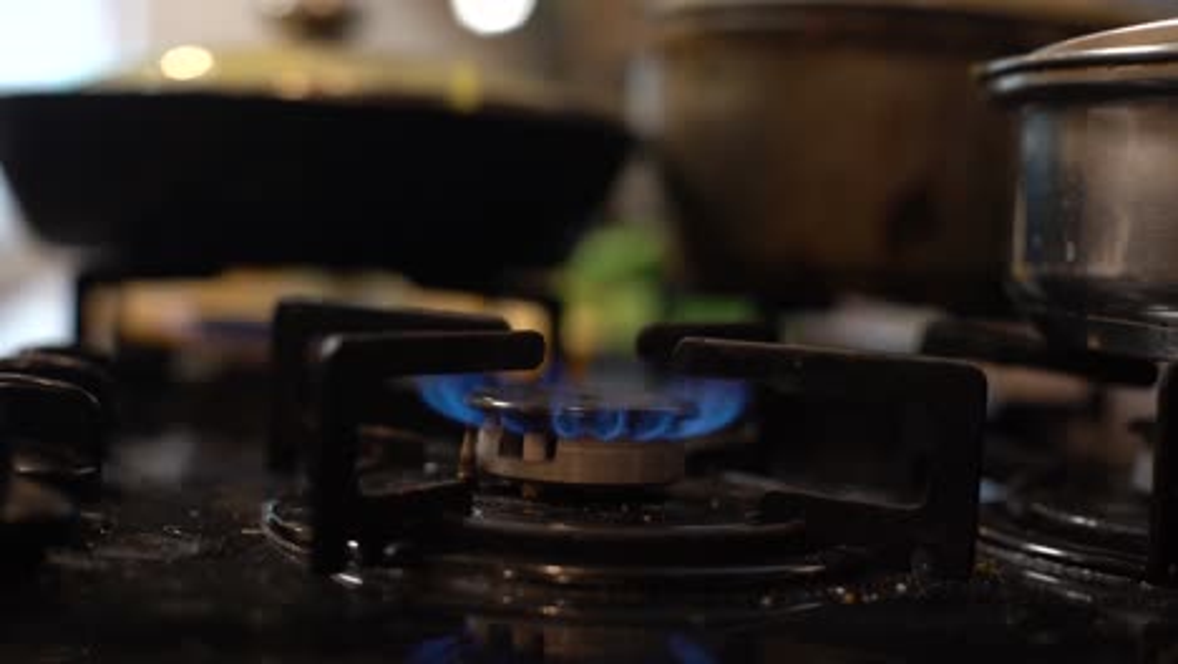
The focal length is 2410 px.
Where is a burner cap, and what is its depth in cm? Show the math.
Pixel: (577, 438)
Endpoints: (469, 431), (680, 443)
Size in pixels = sqrt((680 - 469)^2 + (443 - 431)^2) = 211 px
Actual size: about 5.3 cm
Depth = focal length * actual size / size in pixels = 2410 * 5.3 / 211 = 60.5 cm
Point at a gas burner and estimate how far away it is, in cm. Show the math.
Pixel: (602, 464)
Endpoints: (280, 443), (975, 489)
Size in pixels = sqrt((975 - 280)^2 + (489 - 443)^2) = 697 px
Actual size: about 16.8 cm
Depth = focal length * actual size / size in pixels = 2410 * 16.8 / 697 = 58.1 cm
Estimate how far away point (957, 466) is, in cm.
57.6
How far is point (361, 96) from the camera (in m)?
0.867
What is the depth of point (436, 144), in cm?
87.5
